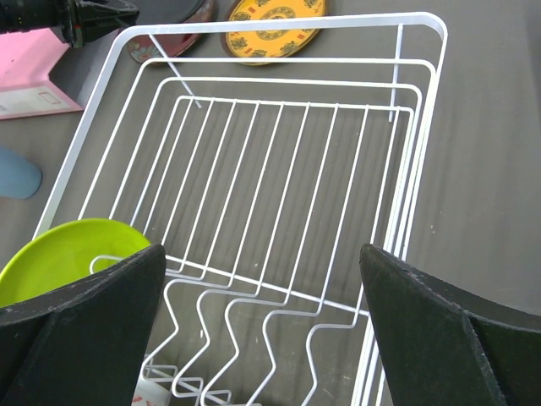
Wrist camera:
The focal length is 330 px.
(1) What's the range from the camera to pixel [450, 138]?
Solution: 31.0 cm
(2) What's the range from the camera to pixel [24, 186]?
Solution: 49.7 cm
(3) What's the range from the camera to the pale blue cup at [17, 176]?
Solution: 48.3 cm
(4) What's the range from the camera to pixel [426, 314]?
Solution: 8.8 cm
